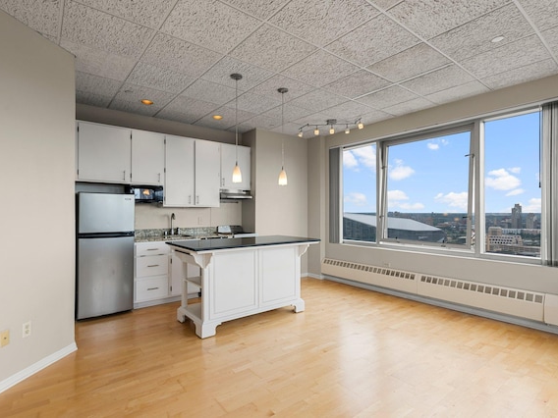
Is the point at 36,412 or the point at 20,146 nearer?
the point at 36,412

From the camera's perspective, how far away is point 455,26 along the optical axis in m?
2.55

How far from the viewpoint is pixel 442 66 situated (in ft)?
10.6

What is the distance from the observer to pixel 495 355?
2.93m

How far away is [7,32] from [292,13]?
2186mm

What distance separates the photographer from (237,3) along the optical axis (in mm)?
2239

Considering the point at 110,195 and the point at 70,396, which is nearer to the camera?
the point at 70,396

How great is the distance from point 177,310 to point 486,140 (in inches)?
185

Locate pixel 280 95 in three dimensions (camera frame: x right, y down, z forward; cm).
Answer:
(2, -148, 404)

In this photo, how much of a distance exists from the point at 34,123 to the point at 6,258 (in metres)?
1.13

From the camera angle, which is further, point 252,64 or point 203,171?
point 203,171

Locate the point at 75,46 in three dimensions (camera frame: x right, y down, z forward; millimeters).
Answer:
(-1851, -1474, 2788)

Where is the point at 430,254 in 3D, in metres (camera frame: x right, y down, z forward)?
(2.22, 0.67, 4.58)

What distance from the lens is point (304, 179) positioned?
641 centimetres

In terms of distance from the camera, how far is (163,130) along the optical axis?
16.7 ft

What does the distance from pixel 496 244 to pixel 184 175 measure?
179 inches

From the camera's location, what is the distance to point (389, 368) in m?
2.67

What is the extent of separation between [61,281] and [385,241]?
4630 millimetres

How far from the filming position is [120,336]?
3317 millimetres

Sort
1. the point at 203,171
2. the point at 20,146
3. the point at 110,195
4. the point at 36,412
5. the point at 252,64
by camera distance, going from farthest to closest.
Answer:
the point at 203,171 → the point at 110,195 → the point at 252,64 → the point at 20,146 → the point at 36,412

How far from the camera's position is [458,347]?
309 cm

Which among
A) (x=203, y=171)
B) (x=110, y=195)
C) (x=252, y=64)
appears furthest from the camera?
(x=203, y=171)

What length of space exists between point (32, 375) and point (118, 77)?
9.82 ft
